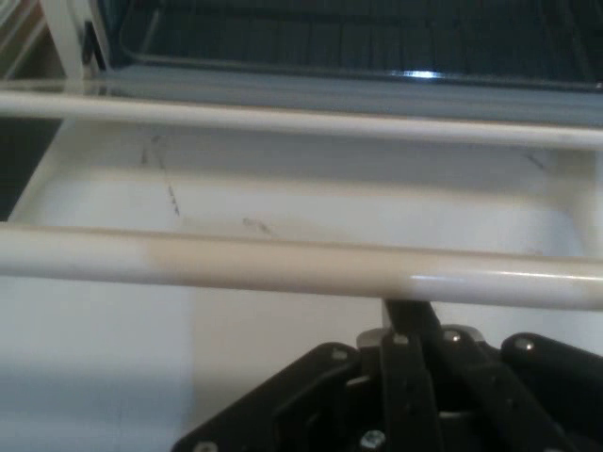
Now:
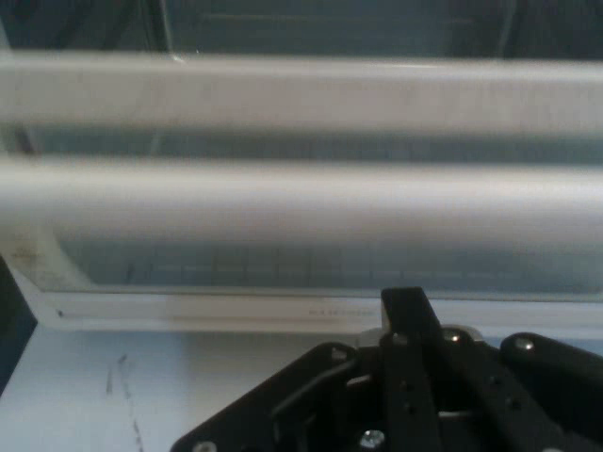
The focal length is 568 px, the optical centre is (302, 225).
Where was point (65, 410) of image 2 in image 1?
[103, 174]
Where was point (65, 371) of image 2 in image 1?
[102, 144]
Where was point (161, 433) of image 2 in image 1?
[195, 198]
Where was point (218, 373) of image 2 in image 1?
[247, 155]
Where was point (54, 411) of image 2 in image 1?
[93, 175]
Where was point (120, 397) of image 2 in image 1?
[155, 167]
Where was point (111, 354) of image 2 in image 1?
[145, 134]
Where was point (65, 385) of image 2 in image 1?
[102, 156]
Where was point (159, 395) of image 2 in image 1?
[192, 169]
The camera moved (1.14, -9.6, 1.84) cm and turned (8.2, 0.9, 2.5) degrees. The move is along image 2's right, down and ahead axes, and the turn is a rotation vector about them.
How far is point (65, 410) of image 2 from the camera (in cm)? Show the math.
Match in image 1: (103, 174)
Lens distortion: small
Without the rotation = (103, 174) rotated by (-8.2, -0.9, -2.5) degrees = (93, 264)
Parallax in y = 264 - 410 = -146 px
Pixels from centre = 264 - 225 = 39 px
Depth = (focal length · move down - pixels from centre · move ahead) / parallax = (568 · (-9.6) - 39 · 1.84) / (-146) = (-5452.8 - 71.76) / (-146) = -5524.56 / (-146) = 37.8 cm
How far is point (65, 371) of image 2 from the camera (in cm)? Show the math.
Match in image 1: (102, 144)
Lens distortion: small
Without the rotation = (102, 144) rotated by (-8.2, -0.9, -2.5) degrees = (92, 235)
Parallax in y = 235 - 371 = -136 px
Pixels from centre = 235 - 225 = 10 px
Depth = (focal length · move down - pixels from centre · move ahead) / parallax = (568 · (-9.6) - 10 · 1.84) / (-136) = (-5452.8 - 18.4) / (-136) = -5471.2 / (-136) = 40.2 cm
